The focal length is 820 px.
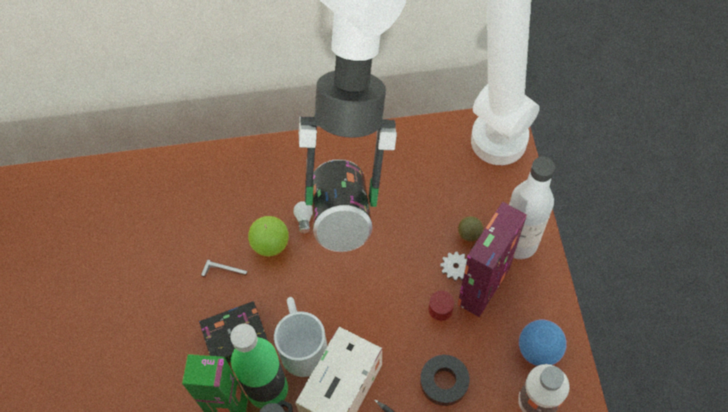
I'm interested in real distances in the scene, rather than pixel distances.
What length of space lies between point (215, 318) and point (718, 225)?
154.6 cm

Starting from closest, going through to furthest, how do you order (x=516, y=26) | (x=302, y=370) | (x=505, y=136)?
(x=516, y=26), (x=302, y=370), (x=505, y=136)

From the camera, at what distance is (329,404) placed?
1108 mm

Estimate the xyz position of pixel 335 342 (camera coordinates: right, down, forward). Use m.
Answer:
(-0.040, 0.191, 1.149)

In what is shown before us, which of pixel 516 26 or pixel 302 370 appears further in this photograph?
pixel 302 370

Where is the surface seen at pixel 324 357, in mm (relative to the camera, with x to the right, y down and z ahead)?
(-54, 210, 1139)

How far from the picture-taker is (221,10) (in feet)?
4.440

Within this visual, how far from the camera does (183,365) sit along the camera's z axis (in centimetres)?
121.8

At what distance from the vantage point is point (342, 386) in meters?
1.119

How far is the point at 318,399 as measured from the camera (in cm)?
111.2

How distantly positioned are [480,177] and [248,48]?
1.523ft

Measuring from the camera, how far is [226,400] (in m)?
1.055

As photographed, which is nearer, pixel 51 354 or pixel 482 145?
pixel 51 354

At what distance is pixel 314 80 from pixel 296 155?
224mm

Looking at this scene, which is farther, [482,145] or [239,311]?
[482,145]

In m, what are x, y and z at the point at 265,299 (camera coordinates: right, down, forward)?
(-0.151, 0.143, 1.264)

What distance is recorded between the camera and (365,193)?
106.5cm

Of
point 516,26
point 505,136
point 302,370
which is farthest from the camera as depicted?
point 505,136

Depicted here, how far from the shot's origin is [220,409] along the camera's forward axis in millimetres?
1102

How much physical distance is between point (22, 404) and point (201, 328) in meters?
0.278

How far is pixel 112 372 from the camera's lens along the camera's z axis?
1.215m

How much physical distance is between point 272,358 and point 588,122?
1589 mm

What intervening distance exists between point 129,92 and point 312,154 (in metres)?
0.634
